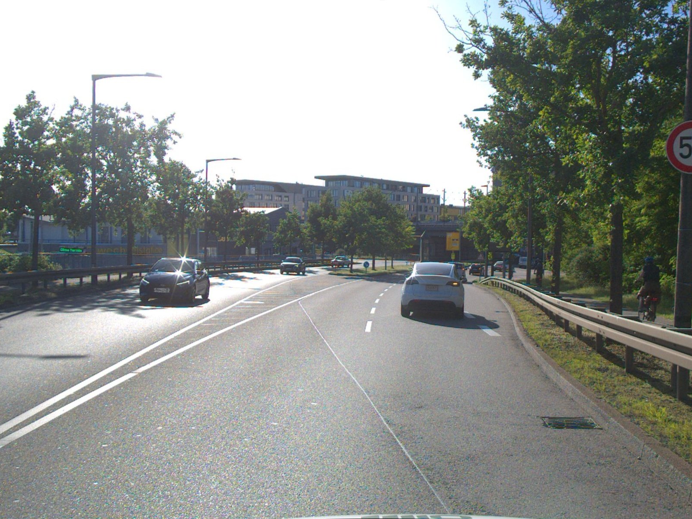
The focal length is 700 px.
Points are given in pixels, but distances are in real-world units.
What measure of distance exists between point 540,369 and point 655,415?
422cm

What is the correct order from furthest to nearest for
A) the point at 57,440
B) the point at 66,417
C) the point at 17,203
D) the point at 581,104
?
1. the point at 17,203
2. the point at 581,104
3. the point at 66,417
4. the point at 57,440

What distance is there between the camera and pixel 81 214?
35.5 metres

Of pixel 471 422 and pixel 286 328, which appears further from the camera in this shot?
pixel 286 328

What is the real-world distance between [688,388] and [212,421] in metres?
4.98

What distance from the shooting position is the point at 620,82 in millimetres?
11221

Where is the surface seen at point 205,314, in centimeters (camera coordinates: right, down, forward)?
(-394, 148, 1989)

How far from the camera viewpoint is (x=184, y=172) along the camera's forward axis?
122 feet

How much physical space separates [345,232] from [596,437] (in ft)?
214

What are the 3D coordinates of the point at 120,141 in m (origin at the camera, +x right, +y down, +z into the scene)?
(-11.30, -5.63, 35.55)

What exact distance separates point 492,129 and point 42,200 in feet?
52.6

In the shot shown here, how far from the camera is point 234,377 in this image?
9442 millimetres

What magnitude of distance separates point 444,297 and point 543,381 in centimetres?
1035

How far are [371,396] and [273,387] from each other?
1313 millimetres

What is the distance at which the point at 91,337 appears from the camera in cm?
1369

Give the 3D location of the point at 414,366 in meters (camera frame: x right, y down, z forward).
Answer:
(1.04, 1.58, 10.70)

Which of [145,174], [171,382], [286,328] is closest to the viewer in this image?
[171,382]

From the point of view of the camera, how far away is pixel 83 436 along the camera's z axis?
6214 millimetres

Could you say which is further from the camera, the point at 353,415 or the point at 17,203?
the point at 17,203

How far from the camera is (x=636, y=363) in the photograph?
1027 cm

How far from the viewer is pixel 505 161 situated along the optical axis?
950 inches

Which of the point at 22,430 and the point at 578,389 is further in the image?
the point at 578,389

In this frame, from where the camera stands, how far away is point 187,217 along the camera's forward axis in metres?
49.8
